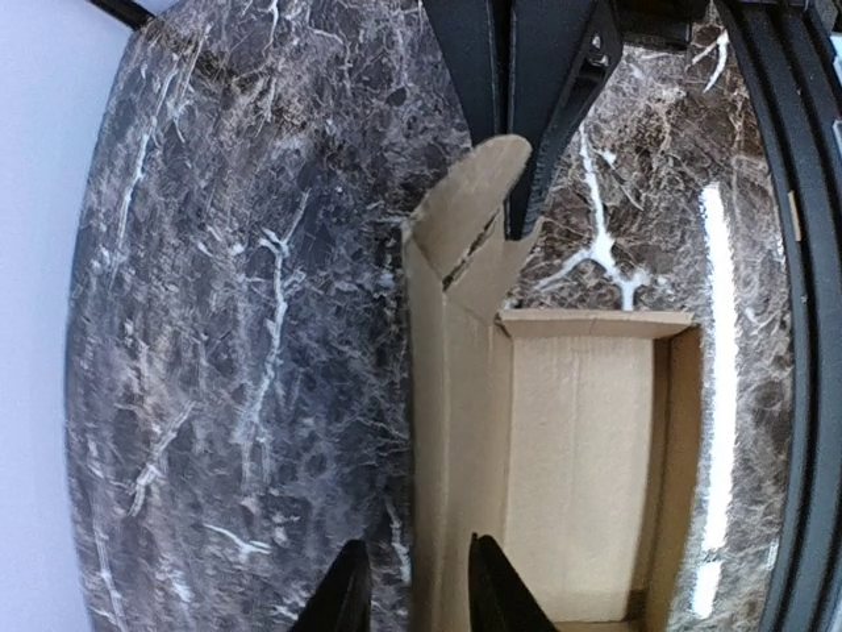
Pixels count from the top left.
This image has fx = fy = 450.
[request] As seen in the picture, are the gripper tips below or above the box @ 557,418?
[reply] Below.
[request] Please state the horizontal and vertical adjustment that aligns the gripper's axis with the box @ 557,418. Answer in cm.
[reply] 7.4 cm right / 5.2 cm down.
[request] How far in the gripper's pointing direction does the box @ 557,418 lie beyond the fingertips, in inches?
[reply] 4.8 in.
